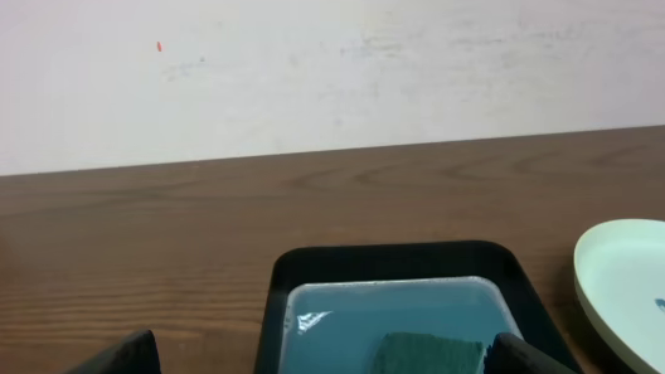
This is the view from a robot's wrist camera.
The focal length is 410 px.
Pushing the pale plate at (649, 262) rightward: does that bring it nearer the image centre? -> No
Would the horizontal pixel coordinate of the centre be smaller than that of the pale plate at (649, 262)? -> Yes
